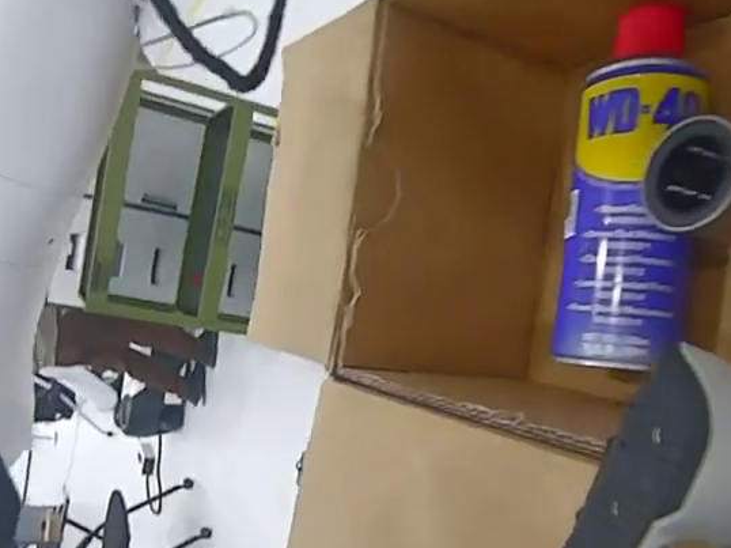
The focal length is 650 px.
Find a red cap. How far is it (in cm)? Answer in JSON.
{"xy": [651, 27], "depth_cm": 33.6}
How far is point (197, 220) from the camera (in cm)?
213.6
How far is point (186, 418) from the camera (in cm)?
329.0
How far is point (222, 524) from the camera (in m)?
2.655
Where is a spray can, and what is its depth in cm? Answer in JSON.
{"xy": [627, 272], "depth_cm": 32.5}
